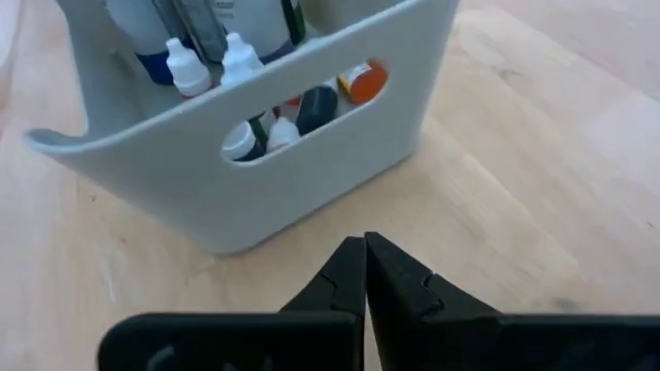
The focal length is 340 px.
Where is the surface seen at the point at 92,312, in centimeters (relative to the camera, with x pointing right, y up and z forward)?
(-10.1, -5.3, 14.1)

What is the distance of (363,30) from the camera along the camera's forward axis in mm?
96

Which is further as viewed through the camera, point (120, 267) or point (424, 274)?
point (120, 267)

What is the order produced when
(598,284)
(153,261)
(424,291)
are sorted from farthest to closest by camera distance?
1. (153,261)
2. (598,284)
3. (424,291)

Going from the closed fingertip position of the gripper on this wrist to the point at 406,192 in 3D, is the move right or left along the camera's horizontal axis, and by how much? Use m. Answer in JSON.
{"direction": "right", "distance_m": 0.024}

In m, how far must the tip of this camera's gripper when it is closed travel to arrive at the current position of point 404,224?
0.041

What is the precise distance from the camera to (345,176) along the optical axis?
0.479 feet

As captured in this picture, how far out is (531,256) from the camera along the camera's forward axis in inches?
5.09

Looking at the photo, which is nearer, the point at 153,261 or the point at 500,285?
the point at 500,285

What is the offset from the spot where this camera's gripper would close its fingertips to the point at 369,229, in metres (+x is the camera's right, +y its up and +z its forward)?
(0.006, 0.000, 0.036)

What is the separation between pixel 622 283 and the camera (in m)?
0.120

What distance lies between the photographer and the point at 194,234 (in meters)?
0.123

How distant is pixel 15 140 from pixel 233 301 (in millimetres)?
195

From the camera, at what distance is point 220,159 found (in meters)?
0.099

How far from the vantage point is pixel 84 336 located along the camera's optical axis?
135 millimetres

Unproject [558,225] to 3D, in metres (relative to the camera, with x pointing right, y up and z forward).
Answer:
(0.092, -0.015, 0.135)

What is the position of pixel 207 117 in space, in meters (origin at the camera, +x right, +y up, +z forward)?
(-0.032, 0.018, 0.087)

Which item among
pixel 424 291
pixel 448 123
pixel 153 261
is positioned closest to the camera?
pixel 424 291

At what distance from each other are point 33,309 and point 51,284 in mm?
11

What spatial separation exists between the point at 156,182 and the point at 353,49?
6.8 cm

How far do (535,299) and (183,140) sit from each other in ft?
0.425

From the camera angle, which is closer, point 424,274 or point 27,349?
point 424,274

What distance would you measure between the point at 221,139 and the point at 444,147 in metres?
0.112

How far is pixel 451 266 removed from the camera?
0.431 ft

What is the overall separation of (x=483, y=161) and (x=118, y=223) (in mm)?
180

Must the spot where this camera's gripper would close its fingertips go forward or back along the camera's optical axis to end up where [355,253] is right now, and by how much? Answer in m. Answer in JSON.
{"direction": "back", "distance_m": 0.021}

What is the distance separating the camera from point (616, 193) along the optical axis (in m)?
0.139
